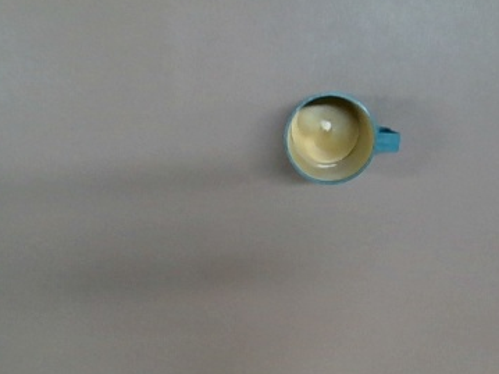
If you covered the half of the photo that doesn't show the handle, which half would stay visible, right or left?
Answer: right
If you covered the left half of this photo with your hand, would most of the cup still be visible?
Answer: yes
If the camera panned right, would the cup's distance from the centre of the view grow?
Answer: no
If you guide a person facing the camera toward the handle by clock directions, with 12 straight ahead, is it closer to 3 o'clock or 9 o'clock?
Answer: 9 o'clock
